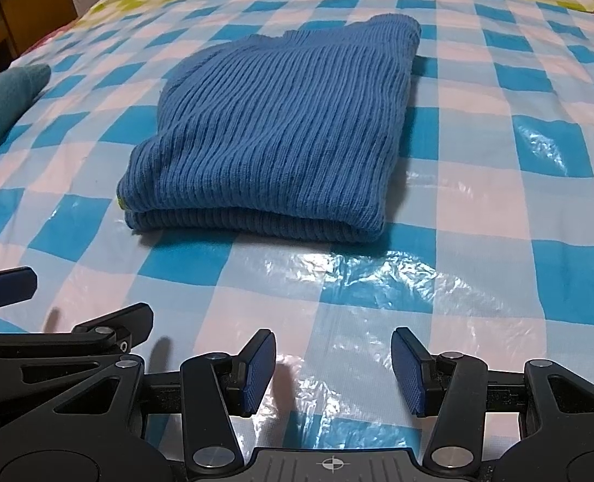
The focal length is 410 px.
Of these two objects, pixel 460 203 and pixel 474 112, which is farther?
pixel 474 112

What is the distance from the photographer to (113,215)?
0.269 metres

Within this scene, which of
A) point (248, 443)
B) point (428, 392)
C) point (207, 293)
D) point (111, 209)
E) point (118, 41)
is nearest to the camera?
point (428, 392)

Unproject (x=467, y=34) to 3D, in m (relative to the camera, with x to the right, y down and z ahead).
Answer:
(0.192, -0.240, 0.396)

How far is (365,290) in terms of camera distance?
201mm

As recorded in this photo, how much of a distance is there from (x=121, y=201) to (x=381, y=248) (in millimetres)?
156

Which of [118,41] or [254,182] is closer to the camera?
[254,182]

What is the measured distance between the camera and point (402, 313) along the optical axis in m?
0.189

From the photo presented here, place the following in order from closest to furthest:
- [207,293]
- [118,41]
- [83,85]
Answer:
[207,293] < [83,85] < [118,41]

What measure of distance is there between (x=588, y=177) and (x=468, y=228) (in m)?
0.104

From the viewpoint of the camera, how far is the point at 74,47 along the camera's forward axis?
2.095 feet

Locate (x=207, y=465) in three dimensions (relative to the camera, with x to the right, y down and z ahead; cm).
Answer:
(-1.5, 3.5, 5.6)

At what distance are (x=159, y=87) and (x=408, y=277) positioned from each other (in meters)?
0.314

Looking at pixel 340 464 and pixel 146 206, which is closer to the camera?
pixel 340 464

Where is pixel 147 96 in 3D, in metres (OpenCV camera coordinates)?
(-0.150, -0.141, 0.367)

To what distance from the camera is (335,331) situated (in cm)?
18.9

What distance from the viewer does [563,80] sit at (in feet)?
1.008

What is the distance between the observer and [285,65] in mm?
254

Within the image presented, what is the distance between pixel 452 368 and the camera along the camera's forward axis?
91mm

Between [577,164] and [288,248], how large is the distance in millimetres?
203

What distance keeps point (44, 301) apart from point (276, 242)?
0.526 feet

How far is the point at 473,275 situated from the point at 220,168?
0.142 metres

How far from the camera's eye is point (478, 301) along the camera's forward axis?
18.5cm
